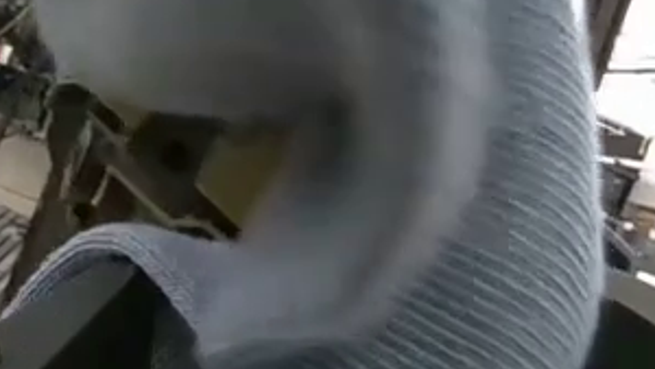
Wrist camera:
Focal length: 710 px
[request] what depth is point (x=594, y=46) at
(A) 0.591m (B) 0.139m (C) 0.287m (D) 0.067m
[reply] A
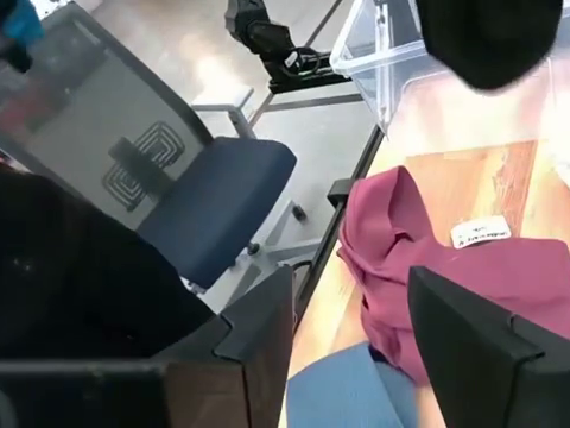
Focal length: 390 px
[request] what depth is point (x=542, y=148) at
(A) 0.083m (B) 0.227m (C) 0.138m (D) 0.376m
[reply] D
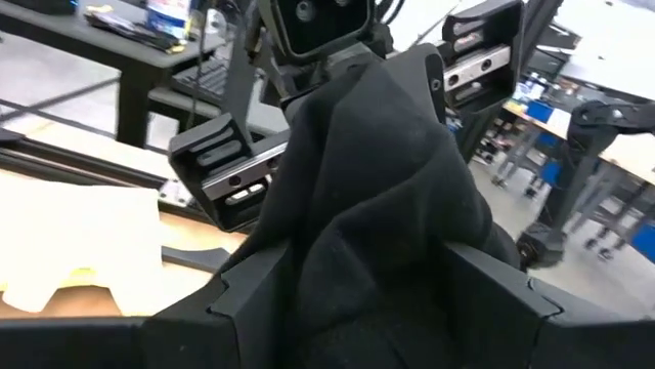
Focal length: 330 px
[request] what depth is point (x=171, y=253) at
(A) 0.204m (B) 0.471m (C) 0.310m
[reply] B
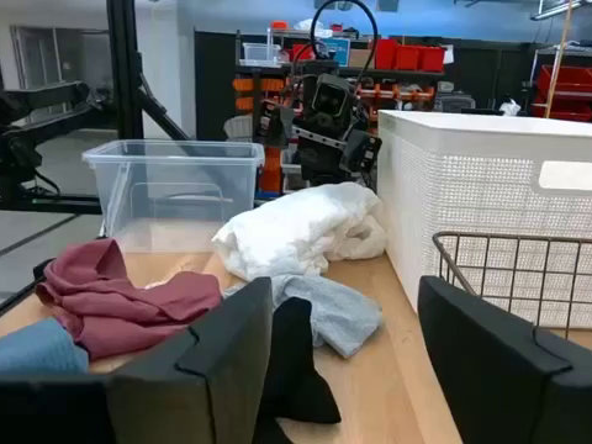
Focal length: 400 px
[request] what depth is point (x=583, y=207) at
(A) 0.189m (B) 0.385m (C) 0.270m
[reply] B
